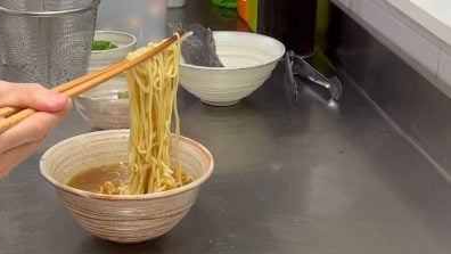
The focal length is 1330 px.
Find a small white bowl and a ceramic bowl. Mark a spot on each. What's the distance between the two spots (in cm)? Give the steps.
Small white bowl: at (236, 68), depth ~ 194.0 cm
Ceramic bowl: at (122, 207), depth ~ 153.3 cm
Gap across the image ~ 26.5 cm
Depth gap = 194.0 - 153.3 = 40.7 cm
Distance = sqrt(gap across the image**2 + depth gap**2) = sqrt(26.5**2 + 40.7**2) = 48.6 cm
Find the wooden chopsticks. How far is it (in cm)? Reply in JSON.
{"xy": [16, 116], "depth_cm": 133.5}
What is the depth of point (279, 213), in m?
1.670
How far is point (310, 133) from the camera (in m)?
1.913
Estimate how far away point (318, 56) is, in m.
2.264
